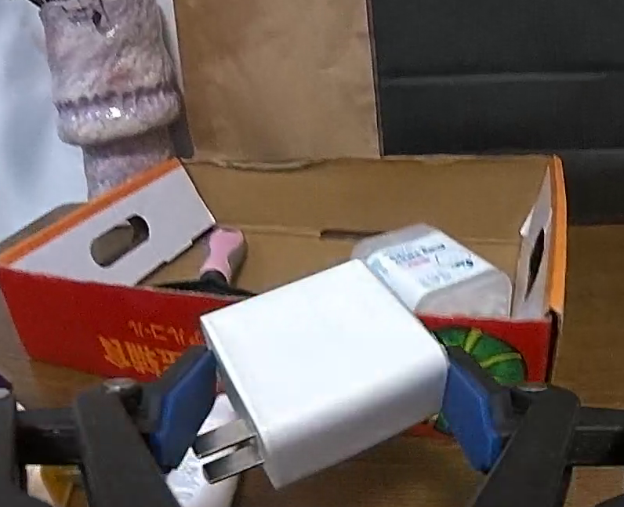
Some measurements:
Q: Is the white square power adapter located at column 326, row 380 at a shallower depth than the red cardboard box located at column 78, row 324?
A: Yes.
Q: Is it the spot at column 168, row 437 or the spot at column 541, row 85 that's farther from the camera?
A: The spot at column 541, row 85.
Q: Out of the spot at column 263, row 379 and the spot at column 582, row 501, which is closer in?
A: The spot at column 263, row 379.
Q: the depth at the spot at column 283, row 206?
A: 48.9 cm.
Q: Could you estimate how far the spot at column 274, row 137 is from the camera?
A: 52.8 cm.
